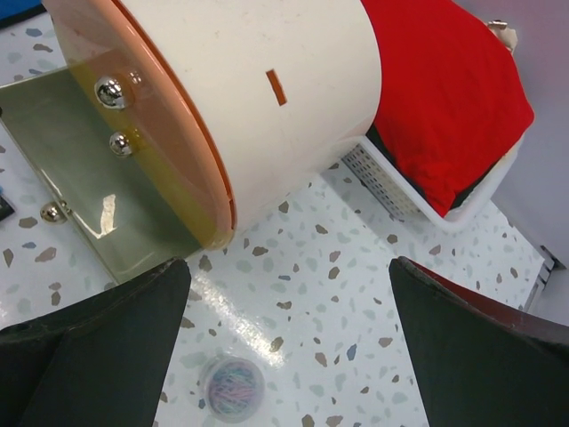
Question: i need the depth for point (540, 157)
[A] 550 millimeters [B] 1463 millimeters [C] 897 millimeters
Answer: [A] 550 millimeters

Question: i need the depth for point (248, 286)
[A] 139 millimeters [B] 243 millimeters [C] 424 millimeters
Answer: [C] 424 millimeters

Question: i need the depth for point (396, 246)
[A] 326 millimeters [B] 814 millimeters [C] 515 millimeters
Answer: [C] 515 millimeters

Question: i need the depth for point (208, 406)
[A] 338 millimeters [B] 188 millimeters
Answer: [A] 338 millimeters

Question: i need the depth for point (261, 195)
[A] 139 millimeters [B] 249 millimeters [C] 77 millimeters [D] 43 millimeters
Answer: [B] 249 millimeters

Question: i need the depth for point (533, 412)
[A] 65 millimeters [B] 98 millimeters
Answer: [A] 65 millimeters

